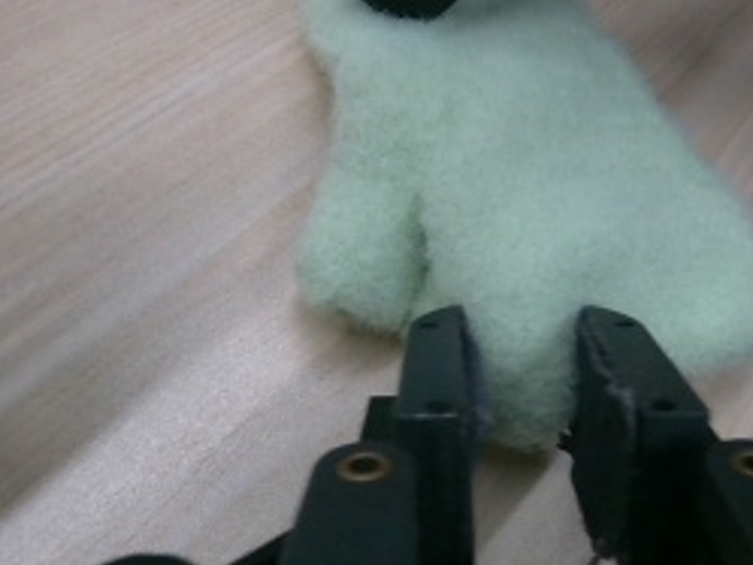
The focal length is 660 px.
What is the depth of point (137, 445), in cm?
10.1
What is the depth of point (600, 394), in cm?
7.8
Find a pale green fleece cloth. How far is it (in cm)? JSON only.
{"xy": [524, 200], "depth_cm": 11.0}
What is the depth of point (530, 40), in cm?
12.4
